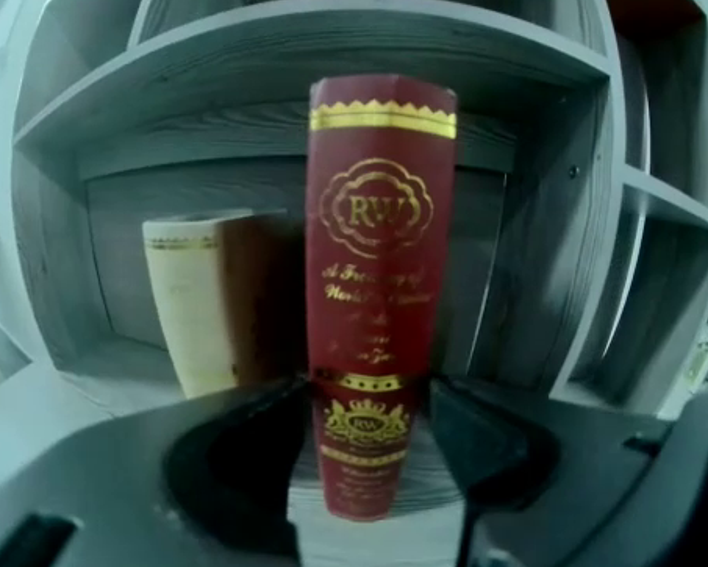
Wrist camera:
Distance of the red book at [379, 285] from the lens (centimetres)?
About 7.7 centimetres from the camera.
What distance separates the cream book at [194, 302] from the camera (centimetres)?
That's 11.5 centimetres.
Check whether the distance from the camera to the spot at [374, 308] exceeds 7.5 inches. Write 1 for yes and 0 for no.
0
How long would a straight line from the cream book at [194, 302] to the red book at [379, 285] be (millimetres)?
101 millimetres
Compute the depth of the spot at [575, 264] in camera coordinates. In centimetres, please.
It's roughly 11.5 centimetres from the lens.
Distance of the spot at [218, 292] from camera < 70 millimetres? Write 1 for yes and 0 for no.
0
